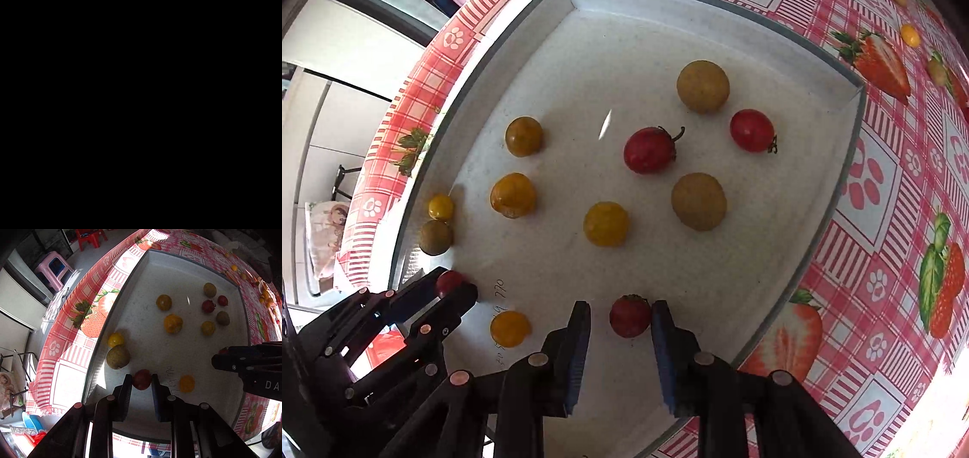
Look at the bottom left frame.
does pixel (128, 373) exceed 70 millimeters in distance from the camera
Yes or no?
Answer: yes
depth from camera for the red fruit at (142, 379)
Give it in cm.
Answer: 11.4 centimeters
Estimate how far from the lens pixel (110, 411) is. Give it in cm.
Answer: 6.4 centimeters
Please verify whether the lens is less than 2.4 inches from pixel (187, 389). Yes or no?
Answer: no
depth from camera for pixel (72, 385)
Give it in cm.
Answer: 12.0 centimeters
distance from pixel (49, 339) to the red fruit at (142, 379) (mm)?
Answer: 112 millimeters
